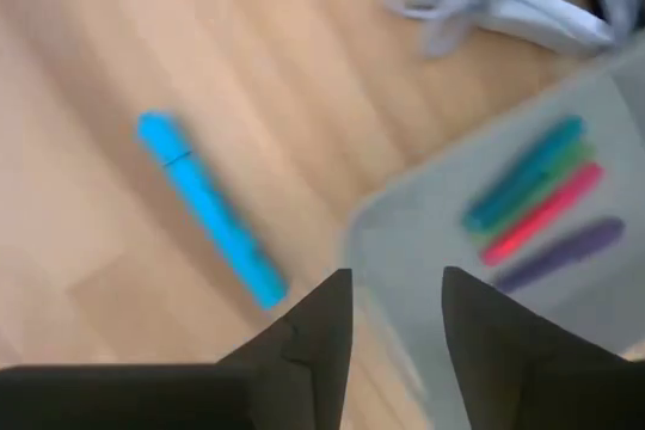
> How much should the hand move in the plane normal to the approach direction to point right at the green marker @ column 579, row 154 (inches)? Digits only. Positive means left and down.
-4.7, -0.4
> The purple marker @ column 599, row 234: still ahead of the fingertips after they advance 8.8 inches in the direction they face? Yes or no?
No.
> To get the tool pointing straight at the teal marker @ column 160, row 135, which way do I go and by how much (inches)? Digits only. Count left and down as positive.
4.6, -1.0
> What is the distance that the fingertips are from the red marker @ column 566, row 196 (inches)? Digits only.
6.7
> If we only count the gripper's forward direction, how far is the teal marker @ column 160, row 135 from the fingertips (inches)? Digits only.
4.2
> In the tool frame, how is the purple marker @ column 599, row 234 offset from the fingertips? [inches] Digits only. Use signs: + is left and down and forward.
-5.4, 1.5, 4.9
